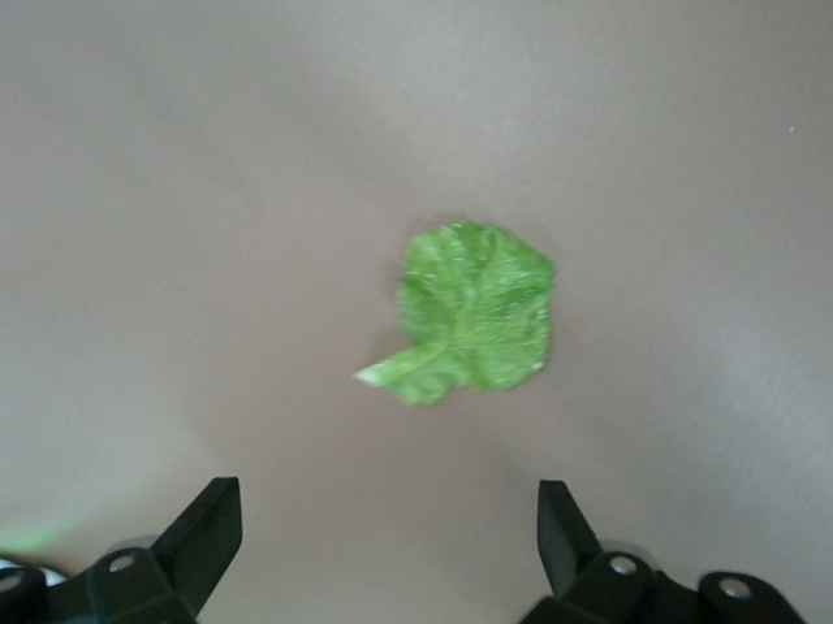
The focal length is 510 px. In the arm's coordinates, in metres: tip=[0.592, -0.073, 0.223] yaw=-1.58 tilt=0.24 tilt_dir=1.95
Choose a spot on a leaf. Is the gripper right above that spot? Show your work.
Leaf: pixel (470, 312)
Going straight down, the gripper lands at: (471, 349)
Gap right in the picture: about 0.000 m
Gap up in the picture: about 0.028 m
Picture right, in the arm's axes = (cos(yaw), sin(yaw)) = (cos(-1.58), sin(-1.58)) = (-0.009, -1.000)
Picture up, in the arm's axes = (-sin(yaw), cos(yaw)) = (1.000, -0.009)
Move = gap right * picture right + gap up * picture up = 0.000 * (-0.009, -1.000) + 0.028 * (1.000, -0.009) = (0.028, 0.000) m
Target = tip + move = (0.592, -0.073) + (0.028, 0.000) = (0.620, -0.073) m
Length of the move = sqrt(0.028^2 + 0.000^2) = 0.028 m
Lined up (within 0.02 m)? 0.028 >= 0.02, so no
